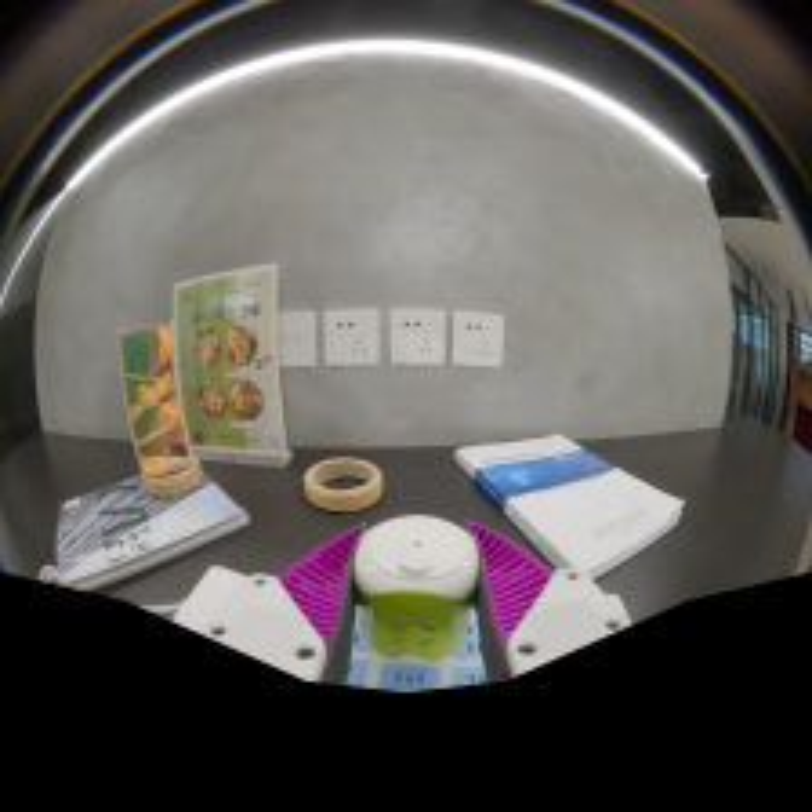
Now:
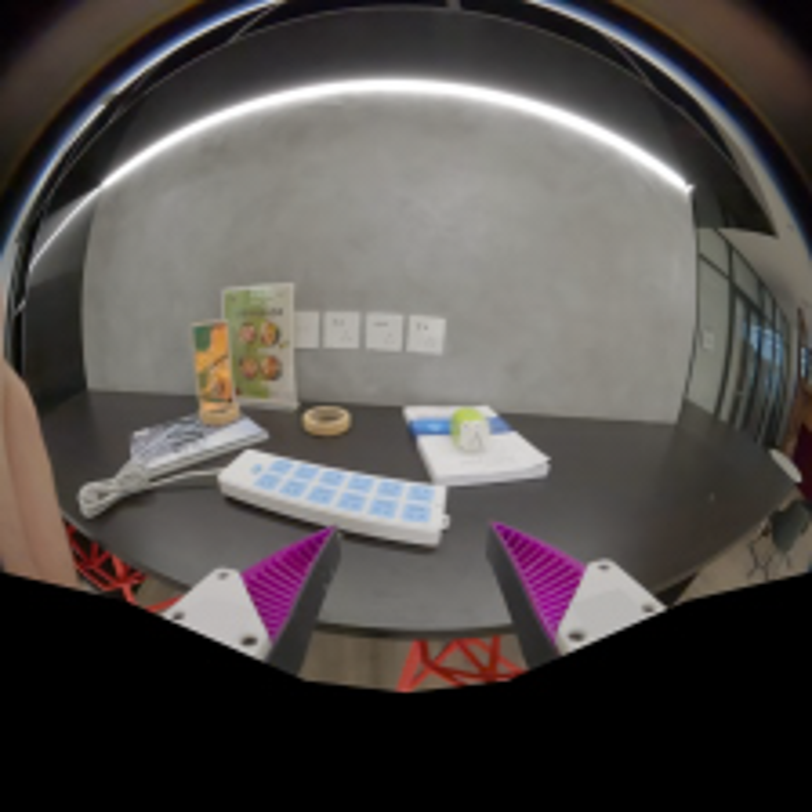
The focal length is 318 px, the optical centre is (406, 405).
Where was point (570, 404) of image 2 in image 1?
[639, 420]
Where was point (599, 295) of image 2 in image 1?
[659, 294]
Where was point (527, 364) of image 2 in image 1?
[600, 378]
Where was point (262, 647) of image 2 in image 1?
on the gripper
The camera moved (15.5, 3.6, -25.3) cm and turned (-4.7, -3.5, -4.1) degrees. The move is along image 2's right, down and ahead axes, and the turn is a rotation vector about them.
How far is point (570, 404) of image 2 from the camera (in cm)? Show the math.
In image 1: (639, 420)
Lens distortion: too large to triangulate
Estimated depth ~ 90.8 cm
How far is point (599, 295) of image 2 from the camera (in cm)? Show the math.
In image 1: (659, 294)
Lens distortion: too large to triangulate
Estimated depth ~ 79.1 cm
